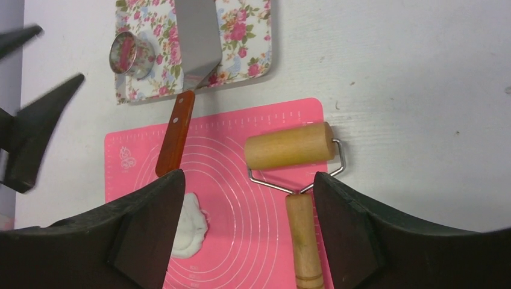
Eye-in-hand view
If someone said the dough is to the right of the wooden rolling pin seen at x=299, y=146 in this photo, would they be wrong?
=> Yes.
Someone named the side of the dough that the wooden rolling pin is on and got it wrong. Which side did they name, right or left?
=> Left.
Taking the top-left corner as the origin, which would have the minimum y pixel coordinate, the rounded handle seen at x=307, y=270 or the dough?
=> The dough.
